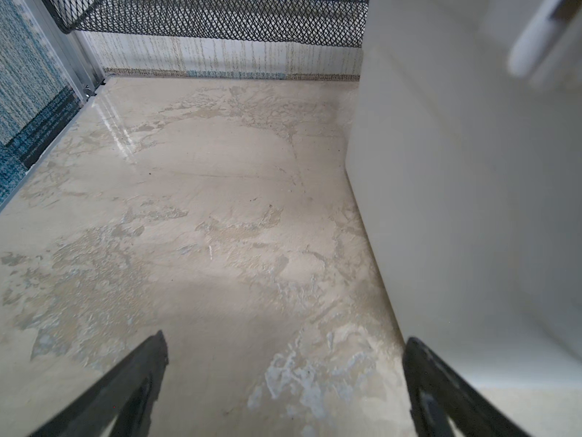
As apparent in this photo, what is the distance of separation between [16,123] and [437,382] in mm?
450

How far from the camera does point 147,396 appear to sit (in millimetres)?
84

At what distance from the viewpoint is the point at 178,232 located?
7.88 inches

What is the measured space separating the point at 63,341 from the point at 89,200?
4.44 inches

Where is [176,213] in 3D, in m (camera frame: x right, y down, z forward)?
(-0.100, -0.004, 0.211)

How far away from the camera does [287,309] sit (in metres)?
0.171

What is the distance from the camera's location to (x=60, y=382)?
14.1cm

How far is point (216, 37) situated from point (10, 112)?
0.260m

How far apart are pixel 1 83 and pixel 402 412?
47.6 cm

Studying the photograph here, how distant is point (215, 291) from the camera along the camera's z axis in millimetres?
175

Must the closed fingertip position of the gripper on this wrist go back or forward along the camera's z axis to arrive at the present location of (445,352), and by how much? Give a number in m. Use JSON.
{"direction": "forward", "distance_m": 0.027}

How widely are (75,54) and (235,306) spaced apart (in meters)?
0.410

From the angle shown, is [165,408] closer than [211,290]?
Yes

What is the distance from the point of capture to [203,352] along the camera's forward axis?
15.3 cm

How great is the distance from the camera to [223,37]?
0.325 m

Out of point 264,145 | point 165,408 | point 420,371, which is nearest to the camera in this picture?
point 420,371

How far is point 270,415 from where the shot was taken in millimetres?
138

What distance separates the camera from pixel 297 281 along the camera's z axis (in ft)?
0.598

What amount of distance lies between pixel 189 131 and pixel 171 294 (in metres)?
0.179

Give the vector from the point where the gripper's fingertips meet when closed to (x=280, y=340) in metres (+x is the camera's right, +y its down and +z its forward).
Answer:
(-0.004, 0.025, 0.064)

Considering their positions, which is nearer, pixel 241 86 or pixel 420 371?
pixel 420 371

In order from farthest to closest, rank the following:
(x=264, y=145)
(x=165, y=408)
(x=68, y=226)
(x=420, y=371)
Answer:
(x=264, y=145) → (x=68, y=226) → (x=165, y=408) → (x=420, y=371)

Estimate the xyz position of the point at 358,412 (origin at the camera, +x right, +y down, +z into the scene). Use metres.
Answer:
(0.038, 0.102, 0.142)

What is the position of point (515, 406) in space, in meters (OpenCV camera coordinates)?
(0.129, 0.101, 0.148)

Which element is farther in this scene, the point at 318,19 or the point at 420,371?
the point at 318,19

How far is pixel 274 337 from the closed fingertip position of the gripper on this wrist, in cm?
7.0

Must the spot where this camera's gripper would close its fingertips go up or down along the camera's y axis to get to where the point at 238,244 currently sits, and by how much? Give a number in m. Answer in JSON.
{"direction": "up", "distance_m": 0.029}
